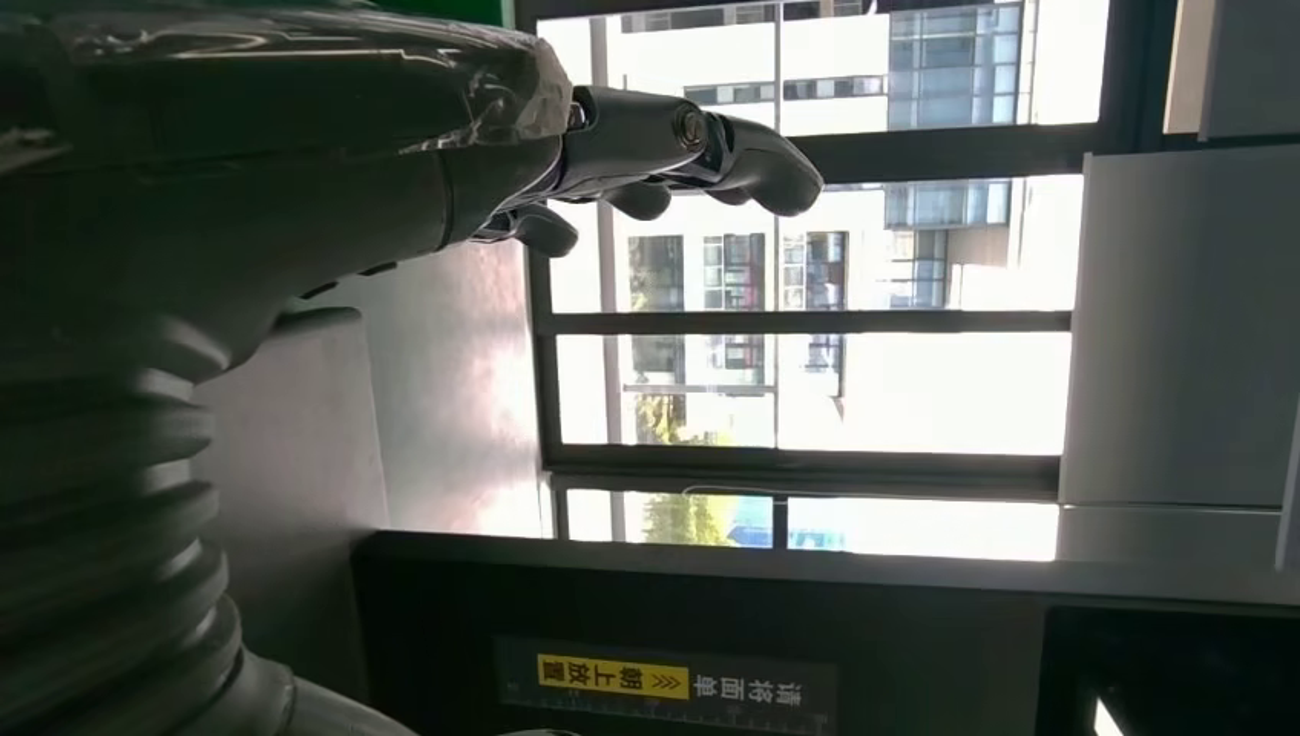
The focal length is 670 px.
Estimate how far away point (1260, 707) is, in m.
0.28
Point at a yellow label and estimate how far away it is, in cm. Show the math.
Location: (575, 673)
Edges: (539, 669), (688, 684)
Span in pixels = √((688 − 539)² + (684 − 669)²) = 150 px
Physical span ≈ 8.0 cm
Distance = focal length × physical span / span in pixels = 670 × 8.0 / 150 = 35.7 cm
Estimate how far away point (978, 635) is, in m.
0.30
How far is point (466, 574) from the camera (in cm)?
35.0
